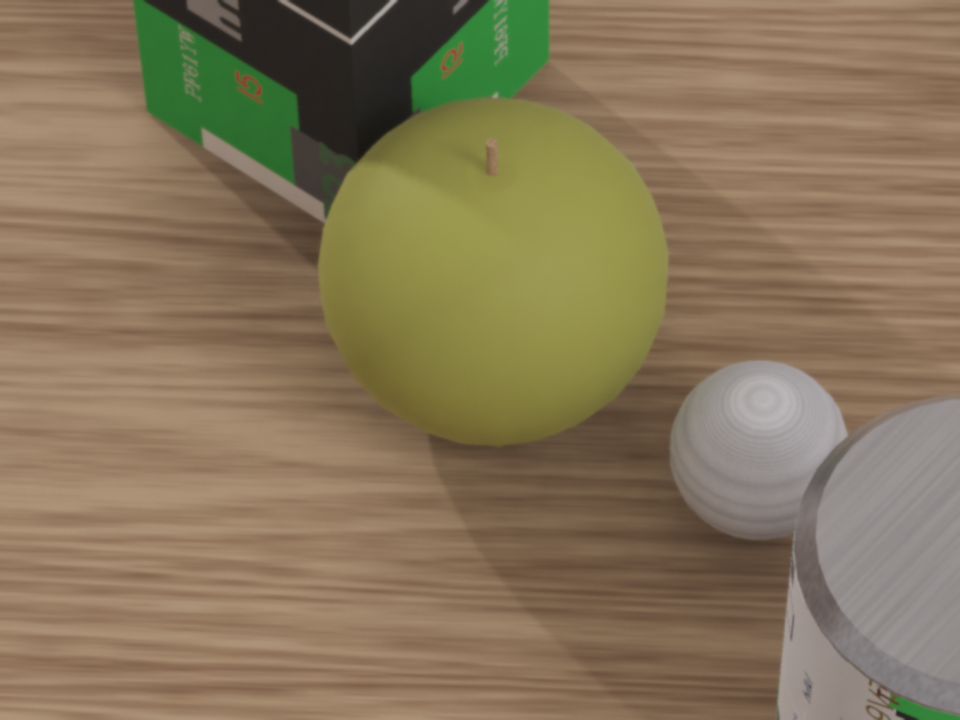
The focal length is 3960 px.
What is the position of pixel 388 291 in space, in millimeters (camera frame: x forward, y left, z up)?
(860, 20, 15)

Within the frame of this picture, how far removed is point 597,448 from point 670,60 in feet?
0.383

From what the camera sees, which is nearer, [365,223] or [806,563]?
[806,563]

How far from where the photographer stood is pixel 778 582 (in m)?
0.885

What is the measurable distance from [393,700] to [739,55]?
0.658 feet

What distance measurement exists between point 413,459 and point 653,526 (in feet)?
0.188

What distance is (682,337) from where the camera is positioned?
925 mm

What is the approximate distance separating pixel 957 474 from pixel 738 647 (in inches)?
4.70

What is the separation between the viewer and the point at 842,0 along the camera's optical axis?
0.984 metres

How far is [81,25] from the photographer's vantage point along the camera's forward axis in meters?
0.982

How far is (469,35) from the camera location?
0.927 m

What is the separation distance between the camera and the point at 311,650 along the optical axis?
2.875ft

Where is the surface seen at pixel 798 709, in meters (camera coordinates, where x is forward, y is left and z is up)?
(0.787, -0.063, -0.069)

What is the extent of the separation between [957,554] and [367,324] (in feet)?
0.539

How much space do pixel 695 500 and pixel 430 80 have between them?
12.3cm

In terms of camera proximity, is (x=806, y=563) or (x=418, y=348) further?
(x=418, y=348)

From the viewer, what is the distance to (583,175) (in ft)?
2.841

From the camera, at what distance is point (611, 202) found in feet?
2.842

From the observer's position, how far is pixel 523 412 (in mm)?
869

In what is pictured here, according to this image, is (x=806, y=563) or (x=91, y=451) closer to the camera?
(x=806, y=563)

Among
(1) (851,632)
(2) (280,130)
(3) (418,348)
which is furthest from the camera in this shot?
(2) (280,130)

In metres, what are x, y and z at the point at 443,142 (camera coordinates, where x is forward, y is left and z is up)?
(0.869, 0.008, 0.048)

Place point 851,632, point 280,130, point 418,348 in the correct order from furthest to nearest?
point 280,130 → point 418,348 → point 851,632
